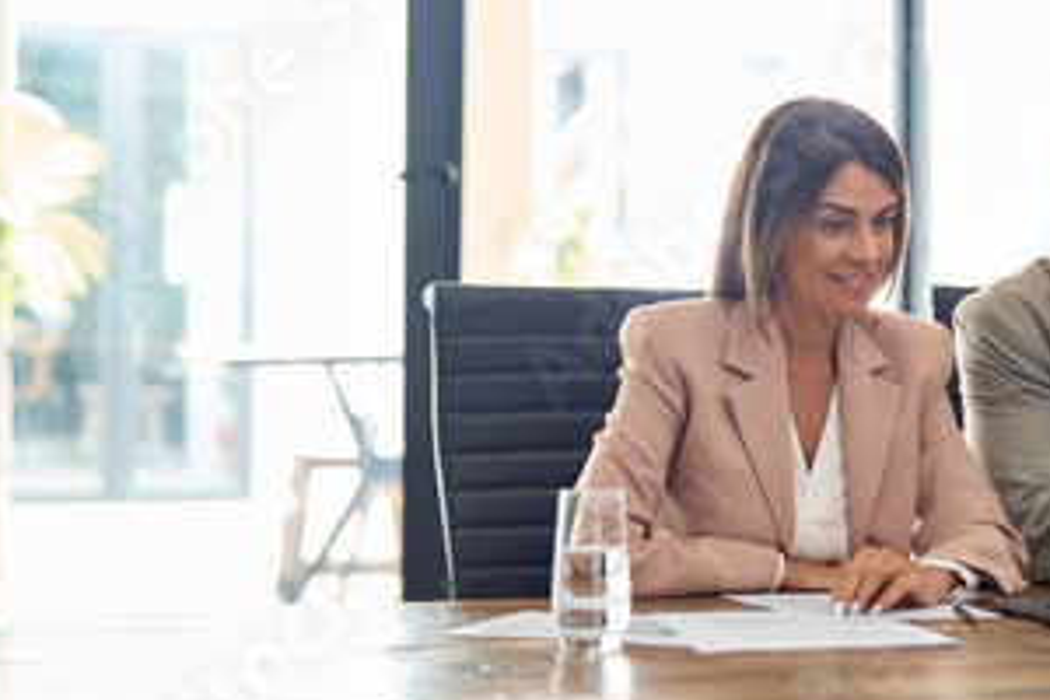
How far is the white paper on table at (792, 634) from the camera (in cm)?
179.2
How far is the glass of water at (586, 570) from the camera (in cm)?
166.6
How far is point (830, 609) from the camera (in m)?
1.988
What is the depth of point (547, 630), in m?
1.815
